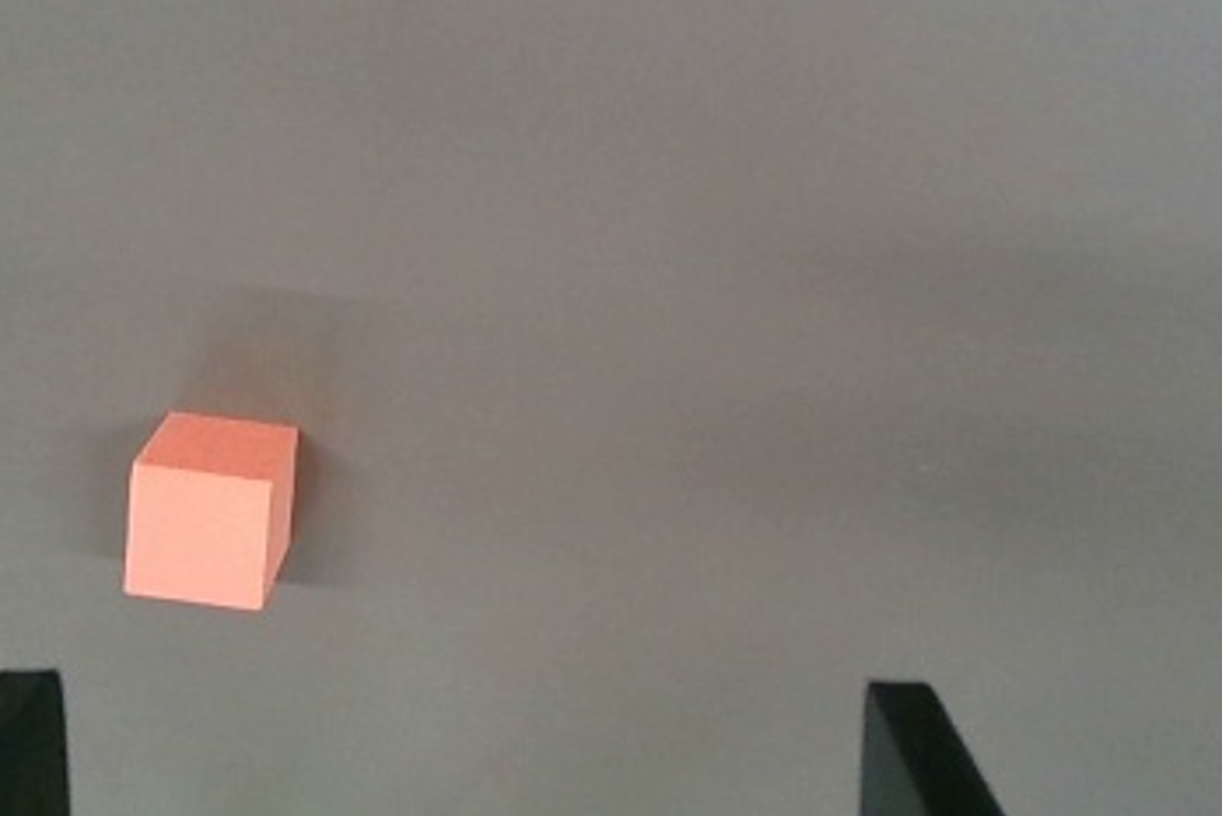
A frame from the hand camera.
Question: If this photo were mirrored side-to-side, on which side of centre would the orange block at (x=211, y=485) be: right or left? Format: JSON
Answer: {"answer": "right"}

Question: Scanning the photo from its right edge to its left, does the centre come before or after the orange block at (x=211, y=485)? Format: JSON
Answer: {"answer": "before"}

